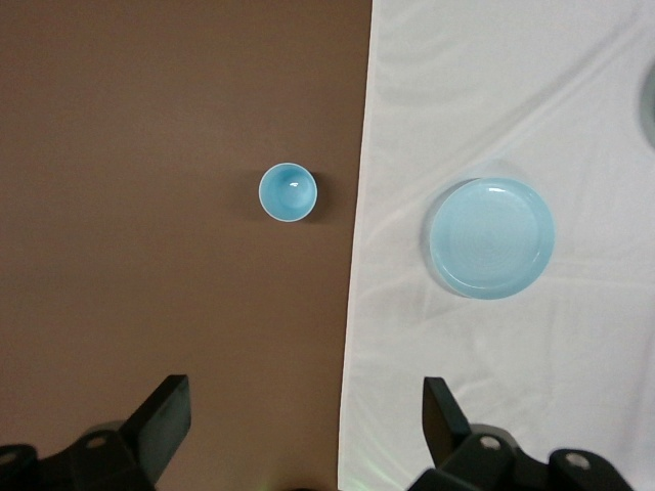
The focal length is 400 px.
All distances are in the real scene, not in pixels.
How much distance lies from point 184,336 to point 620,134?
0.730 meters

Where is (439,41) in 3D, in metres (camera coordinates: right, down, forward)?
(0.154, -0.296, 0.558)

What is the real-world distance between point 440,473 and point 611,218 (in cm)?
65.1

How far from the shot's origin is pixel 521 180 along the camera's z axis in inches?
23.08

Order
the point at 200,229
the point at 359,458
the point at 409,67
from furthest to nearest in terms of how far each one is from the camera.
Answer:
the point at 359,458
the point at 200,229
the point at 409,67

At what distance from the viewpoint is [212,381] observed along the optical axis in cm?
65.2

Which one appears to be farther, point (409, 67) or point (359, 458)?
point (359, 458)

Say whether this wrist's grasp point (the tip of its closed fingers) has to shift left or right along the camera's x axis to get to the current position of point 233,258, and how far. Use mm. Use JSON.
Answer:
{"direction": "left", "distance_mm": 140}

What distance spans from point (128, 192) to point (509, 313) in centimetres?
61.9

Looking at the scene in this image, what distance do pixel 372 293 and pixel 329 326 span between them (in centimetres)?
8.7

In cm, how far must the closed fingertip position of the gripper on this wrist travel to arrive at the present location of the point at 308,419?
54.3

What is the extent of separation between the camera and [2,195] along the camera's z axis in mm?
607

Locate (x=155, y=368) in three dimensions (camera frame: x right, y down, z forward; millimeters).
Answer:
(-290, 196, 650)

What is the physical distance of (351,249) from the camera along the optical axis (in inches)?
24.03

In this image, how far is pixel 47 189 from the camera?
60.5 cm

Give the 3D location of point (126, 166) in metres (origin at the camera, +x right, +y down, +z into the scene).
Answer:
(-0.310, -0.127, 0.597)

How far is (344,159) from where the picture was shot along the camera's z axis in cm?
58.9

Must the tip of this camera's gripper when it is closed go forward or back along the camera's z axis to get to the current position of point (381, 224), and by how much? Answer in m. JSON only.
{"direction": "forward", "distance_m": 0.438}

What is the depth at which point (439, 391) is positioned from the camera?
136 mm

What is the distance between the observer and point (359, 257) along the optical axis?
61.2 centimetres

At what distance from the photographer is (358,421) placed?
0.658 metres

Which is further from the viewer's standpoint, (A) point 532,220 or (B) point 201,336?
(B) point 201,336

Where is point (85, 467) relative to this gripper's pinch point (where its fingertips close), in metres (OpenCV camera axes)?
(-0.048, -0.010, -0.070)

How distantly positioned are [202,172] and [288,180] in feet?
0.431

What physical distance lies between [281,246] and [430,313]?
0.837 feet

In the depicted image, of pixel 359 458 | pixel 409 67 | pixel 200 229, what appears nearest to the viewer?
pixel 409 67

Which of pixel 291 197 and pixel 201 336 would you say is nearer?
pixel 291 197
